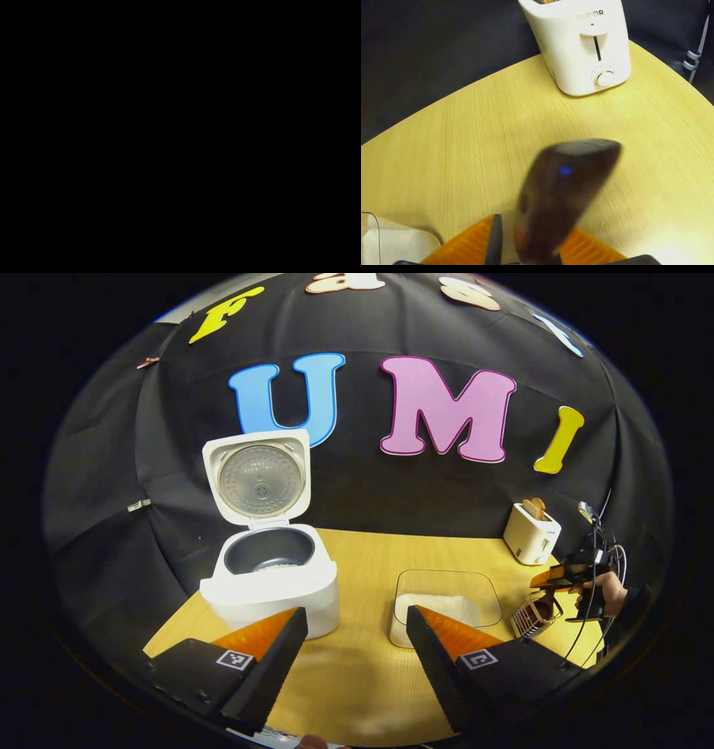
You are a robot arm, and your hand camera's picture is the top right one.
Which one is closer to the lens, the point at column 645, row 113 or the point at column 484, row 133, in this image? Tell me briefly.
That's the point at column 645, row 113.
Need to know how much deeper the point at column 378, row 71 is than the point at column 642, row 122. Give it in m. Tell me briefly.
The point at column 378, row 71 is 0.045 m farther back.
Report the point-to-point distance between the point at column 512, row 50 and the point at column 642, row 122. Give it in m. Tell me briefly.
0.312 m or so.
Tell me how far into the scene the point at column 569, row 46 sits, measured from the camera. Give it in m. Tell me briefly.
0.231 m or so.
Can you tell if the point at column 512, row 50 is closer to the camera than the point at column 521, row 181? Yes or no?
No.
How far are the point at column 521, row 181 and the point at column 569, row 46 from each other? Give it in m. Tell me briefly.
Roughly 0.206 m.
